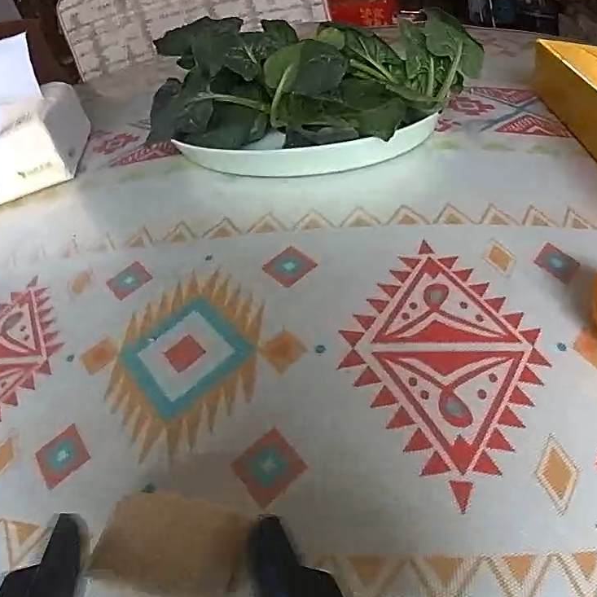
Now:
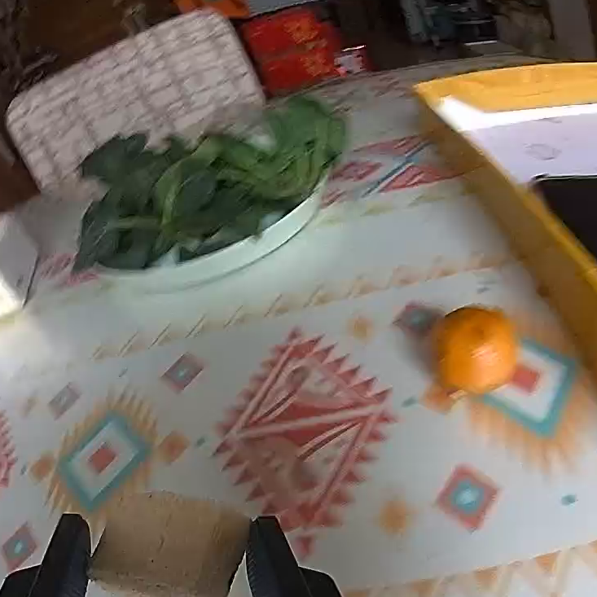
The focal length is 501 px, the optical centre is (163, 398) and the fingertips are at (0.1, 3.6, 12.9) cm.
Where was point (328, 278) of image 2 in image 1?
[455, 199]
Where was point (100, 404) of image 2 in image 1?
[180, 288]
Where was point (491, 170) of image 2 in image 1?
out of view
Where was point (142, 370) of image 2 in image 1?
[236, 257]
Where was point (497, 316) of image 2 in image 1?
out of view
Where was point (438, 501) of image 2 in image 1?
out of view
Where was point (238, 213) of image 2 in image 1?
[368, 107]
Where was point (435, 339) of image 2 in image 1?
[592, 286]
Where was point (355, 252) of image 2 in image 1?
[479, 181]
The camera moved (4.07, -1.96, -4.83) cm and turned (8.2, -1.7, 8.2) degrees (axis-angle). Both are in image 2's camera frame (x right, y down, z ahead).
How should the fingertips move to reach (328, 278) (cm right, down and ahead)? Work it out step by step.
Match in image 1: (455, 199)
Lens distortion: too large to triangulate
Estimated depth ~ 24.1 cm
Right of the camera ~ 8.5 cm
Down from the camera ~ -6.2 cm
From the fingertips = (right, down, depth) - fingertips = (8.5, -6.2, 24.1) - (0.1, 3.6, 12.9) = (8.4, -9.8, 11.2) cm
Between the fingers? no
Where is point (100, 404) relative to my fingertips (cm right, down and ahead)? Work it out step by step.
Match in image 1: (180, 288)
Lens distortion: small
Corrected for the turn = (180, 288) rotated by (-8.2, 1.7, -8.2) degrees = (184, 359)
Disparity in x = 184 - 100 = 84 px
Pixels from centre = 184 - 163 = 21 px
Depth = (focal length * move right - pixels from centre * move ahead) / disparity = (501 * 4.07 - 21 * (-4.83)) / 84 = (2039.07 - (-101.43)) / 84 = 2140.5 / 84 = 25.5 cm
Right of the camera = (x - centre x) * depth / focal length = (100 - 163) * 25.5 / 501 = -3.2 cm
Down from the camera = (y - centre y) * depth / focal length = (404 - 398) * 25.5 / 501 = 0.3 cm
From the fingertips = (right, down, depth) - fingertips = (-3.2, 0.3, 25.5) - (0.1, 3.6, 12.9) = (-3.3, -3.3, 12.6) cm
Between the fingers? no
